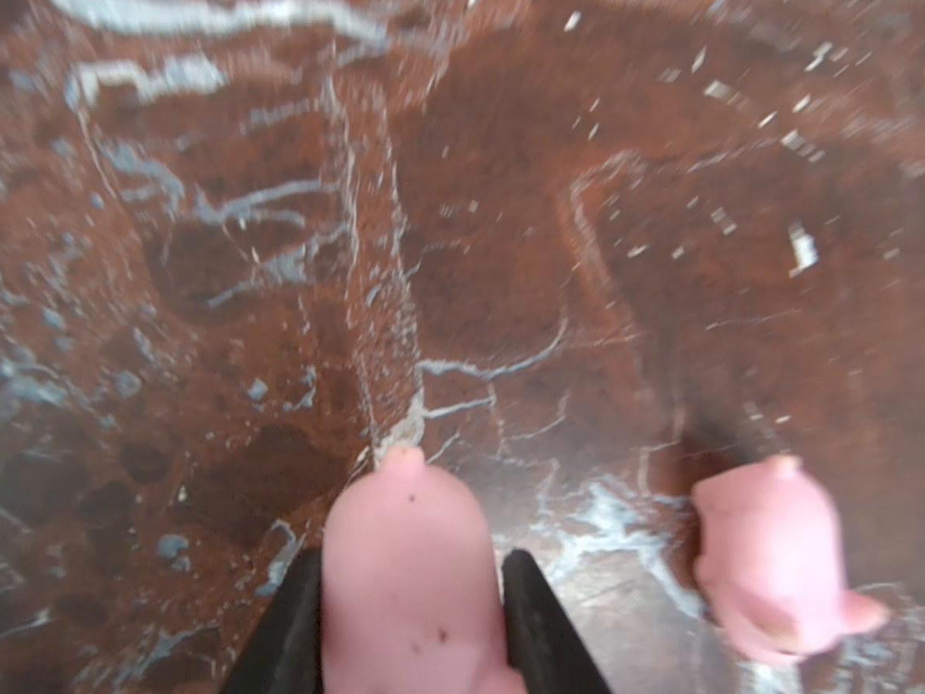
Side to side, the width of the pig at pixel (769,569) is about 0.04 metres.
